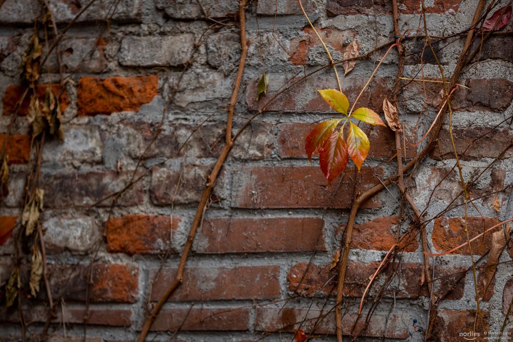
<question>Find the bigger object: the red autumn leaf seen at (333,156) or the shriveled leaf seen at (494,255).</question>
<answer>the shriveled leaf</answer>
<question>How wide must the gripper open to fit around the red autumn leaf seen at (333,156)?</question>
<answer>0.039 m</answer>
<question>Tell me how far into the scene the small green leaf seen at (367,116) sits, measured from the camera.</question>
<answer>0.885 m</answer>
<question>how long is the red brick seen at (362,275) actually, not in the image</question>
<answer>0.256 m</answer>
<question>What's the camera depth reading for the red brick seen at (362,275)?</question>
<answer>0.914 m</answer>
<question>What is the depth value of the red autumn leaf seen at (333,156)?</question>
<answer>0.876 m</answer>
<question>how long is the small green leaf seen at (367,116) actually, not in the image</question>
<answer>0.047 m</answer>
